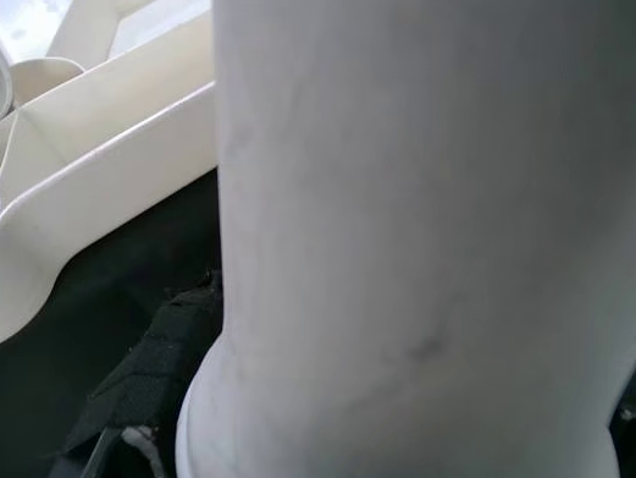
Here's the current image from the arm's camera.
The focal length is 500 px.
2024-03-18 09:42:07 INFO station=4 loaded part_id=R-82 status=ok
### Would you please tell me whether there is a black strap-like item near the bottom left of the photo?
Yes, there is a black, fabric-looking strap near the bottom left.

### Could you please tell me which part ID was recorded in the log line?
The part ID recorded in the log line is R-82.

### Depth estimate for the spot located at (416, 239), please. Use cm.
About 5.0 cm

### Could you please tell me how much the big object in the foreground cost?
I'm sorry, but the photo doesn't show what it cost, so I can't tell.

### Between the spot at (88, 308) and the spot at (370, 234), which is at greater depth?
The spot at (88, 308)

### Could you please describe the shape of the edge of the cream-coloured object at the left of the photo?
Straight, then curving downward

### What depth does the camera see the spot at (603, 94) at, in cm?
About 4.3 cm

